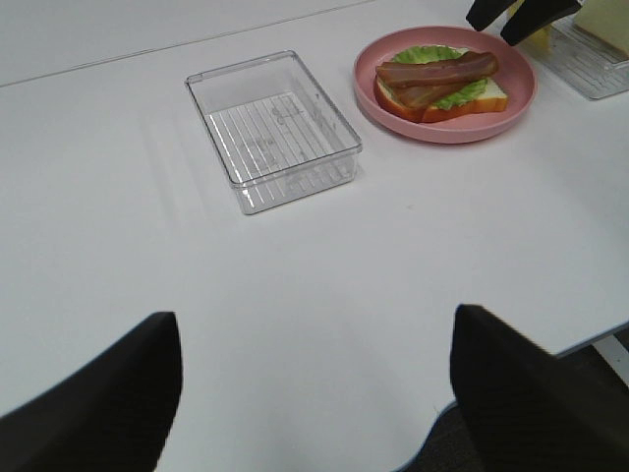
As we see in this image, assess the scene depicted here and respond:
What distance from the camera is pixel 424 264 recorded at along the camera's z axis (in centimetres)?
43.1

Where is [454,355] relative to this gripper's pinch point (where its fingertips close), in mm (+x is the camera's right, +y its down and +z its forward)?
(34, 2, -3)

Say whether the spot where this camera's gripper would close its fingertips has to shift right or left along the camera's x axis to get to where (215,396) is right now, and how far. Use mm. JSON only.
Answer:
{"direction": "left", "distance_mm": 72}

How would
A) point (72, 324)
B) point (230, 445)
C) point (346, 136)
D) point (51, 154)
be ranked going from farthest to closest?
point (51, 154) → point (346, 136) → point (72, 324) → point (230, 445)

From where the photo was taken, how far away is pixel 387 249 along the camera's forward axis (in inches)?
17.44

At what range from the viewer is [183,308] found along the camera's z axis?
41.0cm

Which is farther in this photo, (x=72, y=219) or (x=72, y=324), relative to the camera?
(x=72, y=219)

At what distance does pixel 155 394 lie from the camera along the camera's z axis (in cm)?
10.3

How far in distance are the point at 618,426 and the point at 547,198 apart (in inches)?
17.82

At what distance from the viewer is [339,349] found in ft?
1.25

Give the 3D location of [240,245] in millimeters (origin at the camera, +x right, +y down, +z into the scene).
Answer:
(-68, 29, 451)

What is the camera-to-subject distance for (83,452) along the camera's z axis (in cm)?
7.2

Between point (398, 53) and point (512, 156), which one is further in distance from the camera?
point (398, 53)

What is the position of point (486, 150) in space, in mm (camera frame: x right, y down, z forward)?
(187, -68, 524)

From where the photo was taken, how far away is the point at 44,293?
0.42m

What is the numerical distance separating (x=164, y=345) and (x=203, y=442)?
0.884 feet

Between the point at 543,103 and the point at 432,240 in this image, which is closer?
the point at 432,240

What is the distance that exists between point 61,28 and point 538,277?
0.72 m

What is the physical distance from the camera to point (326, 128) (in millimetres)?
543

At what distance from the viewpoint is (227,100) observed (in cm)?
58.1

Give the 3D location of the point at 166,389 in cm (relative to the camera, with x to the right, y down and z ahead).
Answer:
(-3.3, 3.9, 10.9)

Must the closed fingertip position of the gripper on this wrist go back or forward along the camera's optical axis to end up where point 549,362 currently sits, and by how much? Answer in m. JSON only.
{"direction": "back", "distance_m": 0.031}

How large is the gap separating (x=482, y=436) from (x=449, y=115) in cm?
48.1

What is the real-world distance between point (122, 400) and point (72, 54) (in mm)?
704

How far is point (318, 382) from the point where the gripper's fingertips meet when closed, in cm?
26.2

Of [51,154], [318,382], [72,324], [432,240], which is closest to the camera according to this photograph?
[318,382]

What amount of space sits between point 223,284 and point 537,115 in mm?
401
